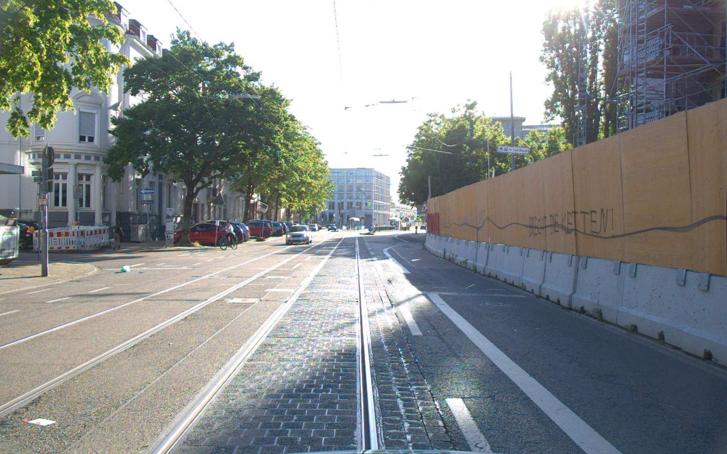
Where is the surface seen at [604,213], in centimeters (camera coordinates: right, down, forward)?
(418, -17, 1091)

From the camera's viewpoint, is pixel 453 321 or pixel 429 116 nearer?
pixel 453 321

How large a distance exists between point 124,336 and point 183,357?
5.67 feet

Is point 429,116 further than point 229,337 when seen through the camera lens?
Yes

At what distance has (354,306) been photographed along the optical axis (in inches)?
439

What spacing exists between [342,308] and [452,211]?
17.8 metres

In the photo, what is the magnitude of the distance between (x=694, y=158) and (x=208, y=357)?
257 inches

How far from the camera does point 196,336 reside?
8.00m

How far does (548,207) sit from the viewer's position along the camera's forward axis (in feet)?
45.3

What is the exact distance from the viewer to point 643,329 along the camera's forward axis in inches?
360

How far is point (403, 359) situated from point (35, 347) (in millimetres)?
4407

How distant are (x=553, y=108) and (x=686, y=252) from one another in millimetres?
45243

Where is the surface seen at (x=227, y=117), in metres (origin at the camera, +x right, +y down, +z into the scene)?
(-8.15, -5.79, 35.19)

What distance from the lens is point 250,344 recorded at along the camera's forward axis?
296 inches

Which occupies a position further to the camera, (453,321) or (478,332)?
(453,321)

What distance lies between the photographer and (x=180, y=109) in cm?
3515

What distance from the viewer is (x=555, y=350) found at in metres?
7.53

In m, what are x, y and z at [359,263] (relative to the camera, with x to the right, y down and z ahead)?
(-0.38, 1.48, 23.91)

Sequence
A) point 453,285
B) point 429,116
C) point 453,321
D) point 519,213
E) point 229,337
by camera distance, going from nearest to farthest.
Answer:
point 229,337
point 453,321
point 453,285
point 519,213
point 429,116

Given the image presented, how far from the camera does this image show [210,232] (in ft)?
131

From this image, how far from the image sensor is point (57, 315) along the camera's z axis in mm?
9478

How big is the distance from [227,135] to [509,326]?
26982 mm

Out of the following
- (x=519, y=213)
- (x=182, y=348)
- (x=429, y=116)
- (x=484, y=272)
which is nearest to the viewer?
(x=182, y=348)
